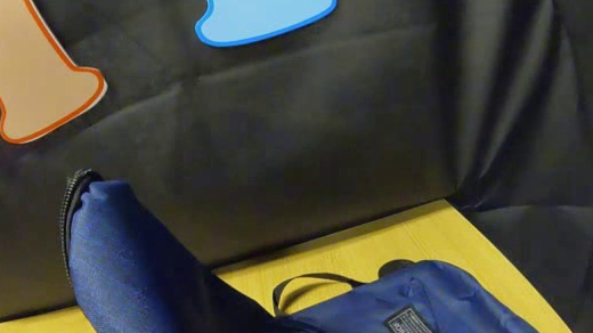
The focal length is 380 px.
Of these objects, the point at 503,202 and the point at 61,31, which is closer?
the point at 61,31

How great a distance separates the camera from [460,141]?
1.778 feet

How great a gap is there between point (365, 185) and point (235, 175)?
0.635ft

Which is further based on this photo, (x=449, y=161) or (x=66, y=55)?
(x=449, y=161)

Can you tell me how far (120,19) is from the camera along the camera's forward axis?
15.00 inches

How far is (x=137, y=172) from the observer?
1.491 feet

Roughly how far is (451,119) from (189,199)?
16.08 inches

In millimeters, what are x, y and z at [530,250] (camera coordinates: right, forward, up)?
(426, 541, -136)

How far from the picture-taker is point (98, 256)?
3.92 inches

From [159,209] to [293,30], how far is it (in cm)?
32.7

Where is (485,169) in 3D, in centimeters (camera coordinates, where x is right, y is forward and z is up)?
(32.0, 56.4, 1.1)

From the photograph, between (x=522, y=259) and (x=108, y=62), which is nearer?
(x=108, y=62)

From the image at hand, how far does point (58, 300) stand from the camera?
0.529 meters

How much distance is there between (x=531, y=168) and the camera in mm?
552

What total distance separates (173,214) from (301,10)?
35.8 cm

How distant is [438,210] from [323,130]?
26.5 cm

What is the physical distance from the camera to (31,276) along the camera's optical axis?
0.487 meters

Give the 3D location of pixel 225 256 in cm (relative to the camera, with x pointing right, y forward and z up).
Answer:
(-10.9, 54.0, -15.6)

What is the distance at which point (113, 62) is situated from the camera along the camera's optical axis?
0.396 metres

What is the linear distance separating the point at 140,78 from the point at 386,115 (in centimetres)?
32.4

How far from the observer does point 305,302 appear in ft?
1.518
